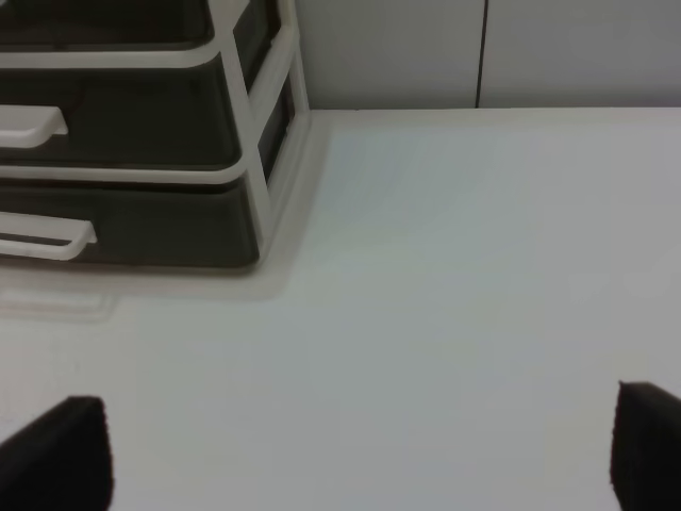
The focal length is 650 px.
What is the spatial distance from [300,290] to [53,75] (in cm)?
22.6

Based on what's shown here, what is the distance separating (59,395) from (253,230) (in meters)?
0.18

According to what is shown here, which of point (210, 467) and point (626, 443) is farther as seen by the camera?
point (210, 467)

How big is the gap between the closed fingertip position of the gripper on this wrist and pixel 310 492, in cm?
29.4

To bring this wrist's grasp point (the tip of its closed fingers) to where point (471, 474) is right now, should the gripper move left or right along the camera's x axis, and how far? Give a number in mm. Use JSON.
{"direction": "right", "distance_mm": 76}

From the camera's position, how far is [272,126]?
1.935 ft

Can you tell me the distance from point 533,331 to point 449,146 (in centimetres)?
23.1

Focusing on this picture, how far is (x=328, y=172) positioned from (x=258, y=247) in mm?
129

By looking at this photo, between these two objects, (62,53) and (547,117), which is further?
(547,117)

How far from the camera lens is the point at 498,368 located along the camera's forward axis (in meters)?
0.45

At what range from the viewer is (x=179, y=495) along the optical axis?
39.4cm

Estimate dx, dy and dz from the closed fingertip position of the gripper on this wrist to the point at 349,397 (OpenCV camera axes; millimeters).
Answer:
(2, 65, 315)

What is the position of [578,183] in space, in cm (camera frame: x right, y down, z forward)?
(20.9, -6.5, 57.9)

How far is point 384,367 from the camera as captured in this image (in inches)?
17.76

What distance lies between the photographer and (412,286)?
502 mm

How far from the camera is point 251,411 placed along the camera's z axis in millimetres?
432

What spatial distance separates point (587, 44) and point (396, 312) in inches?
14.35

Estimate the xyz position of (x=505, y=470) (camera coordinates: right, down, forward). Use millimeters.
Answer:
(99, 129, 396)

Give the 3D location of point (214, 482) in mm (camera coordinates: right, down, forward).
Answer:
(-78, 138, 399)

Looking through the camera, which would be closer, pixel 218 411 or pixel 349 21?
pixel 218 411

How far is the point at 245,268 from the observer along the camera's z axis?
1.723 feet

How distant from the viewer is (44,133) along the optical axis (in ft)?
1.40

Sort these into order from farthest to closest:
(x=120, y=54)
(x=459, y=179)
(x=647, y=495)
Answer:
(x=459, y=179), (x=120, y=54), (x=647, y=495)

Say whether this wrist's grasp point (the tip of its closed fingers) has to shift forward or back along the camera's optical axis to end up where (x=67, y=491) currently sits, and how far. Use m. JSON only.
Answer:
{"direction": "back", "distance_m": 0.025}

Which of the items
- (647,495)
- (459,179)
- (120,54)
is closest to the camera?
(647,495)

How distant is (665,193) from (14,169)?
20.61 inches

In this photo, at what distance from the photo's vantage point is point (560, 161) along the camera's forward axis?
1.982 ft
